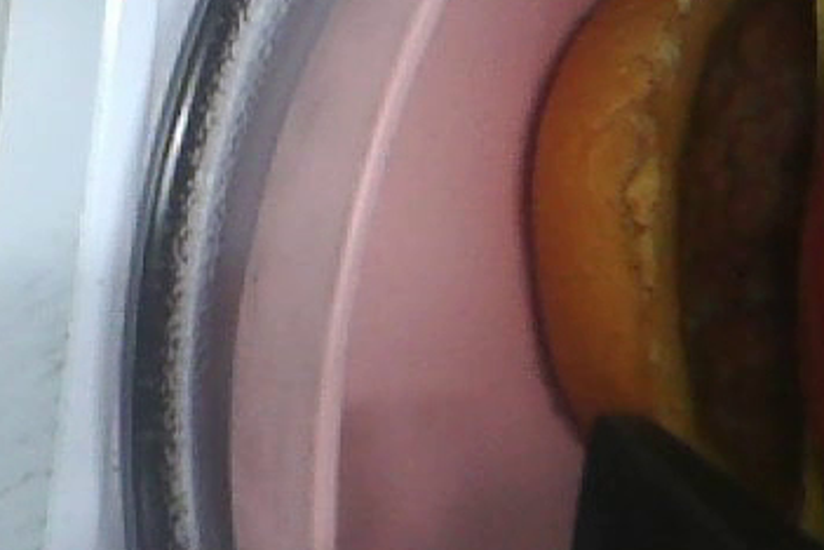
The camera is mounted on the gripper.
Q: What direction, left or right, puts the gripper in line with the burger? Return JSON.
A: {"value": "right"}
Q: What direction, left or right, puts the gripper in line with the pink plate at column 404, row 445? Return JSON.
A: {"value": "right"}
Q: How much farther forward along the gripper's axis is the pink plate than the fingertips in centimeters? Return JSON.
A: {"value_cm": 5.8}
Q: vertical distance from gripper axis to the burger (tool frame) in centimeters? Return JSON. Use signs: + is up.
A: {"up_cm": 1.4}
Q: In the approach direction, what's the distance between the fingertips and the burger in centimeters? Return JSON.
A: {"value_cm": 6.2}
